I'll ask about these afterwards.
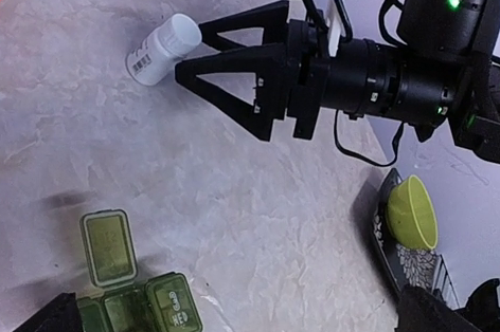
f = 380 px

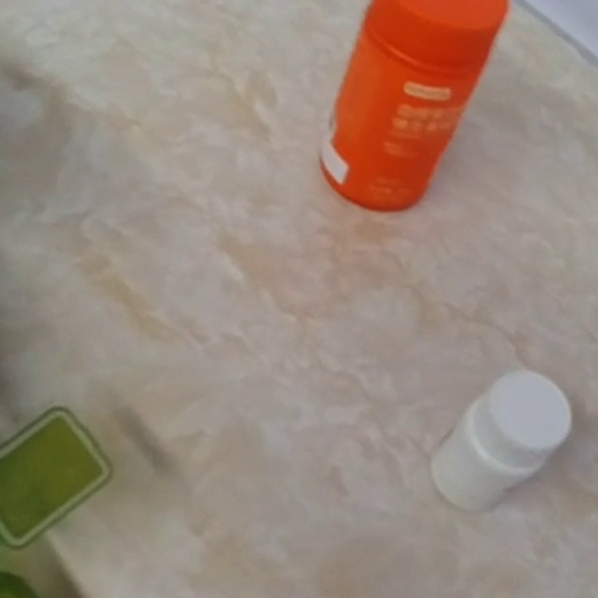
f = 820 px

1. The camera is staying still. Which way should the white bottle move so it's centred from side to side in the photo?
left
